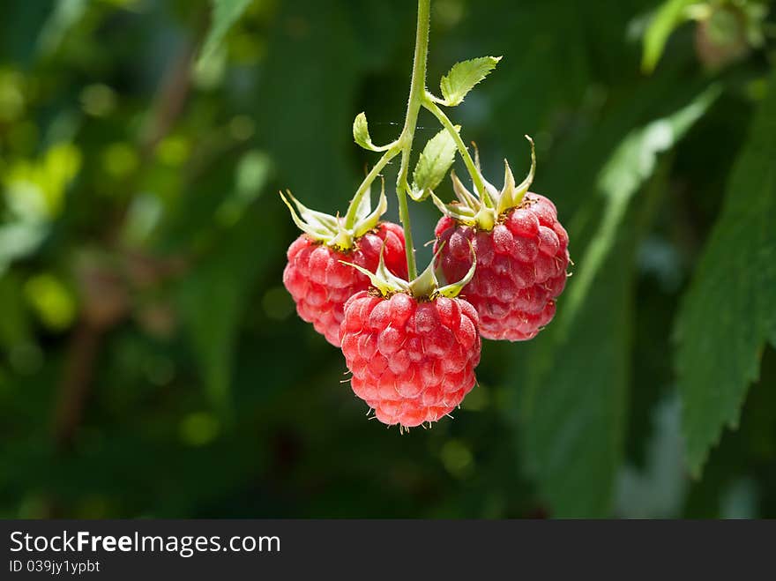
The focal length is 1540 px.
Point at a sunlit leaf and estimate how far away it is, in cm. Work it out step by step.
Location: (595, 337)
Endpoints: (553, 513), (648, 125)
Apparent size = sqrt((648 - 553)^2 + (513 - 125)^2) = 399 px
Physical size: about 7.8 cm
Distance = focal length * physical size / apparent size = 1540 * 7.8 / 399 = 30.1 cm
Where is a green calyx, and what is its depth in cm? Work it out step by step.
Location: (417, 285)
Endpoints: (341, 262), (468, 281)
Apparent size = sqrt((468 - 341)^2 + (281 - 262)^2) = 128 px
Physical size: about 1.7 cm
Distance = focal length * physical size / apparent size = 1540 * 1.7 / 128 = 20.5 cm
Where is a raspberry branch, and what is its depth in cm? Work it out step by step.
Location: (460, 148)
Endpoints: (427, 93), (492, 206)
Apparent size = sqrt((492 - 427)^2 + (206 - 93)^2) = 130 px
Physical size: about 1.7 cm
Distance = focal length * physical size / apparent size = 1540 * 1.7 / 130 = 20.1 cm
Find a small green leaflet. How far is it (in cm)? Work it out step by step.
Location: (433, 164)
Endpoints: (415, 200), (456, 125)
Apparent size = sqrt((456 - 415)^2 + (200 - 125)^2) = 85 px
Physical size: about 1.1 cm
Distance = focal length * physical size / apparent size = 1540 * 1.1 / 85 = 19.9 cm
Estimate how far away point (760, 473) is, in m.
0.40
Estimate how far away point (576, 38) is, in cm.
31.5
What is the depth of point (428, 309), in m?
0.21
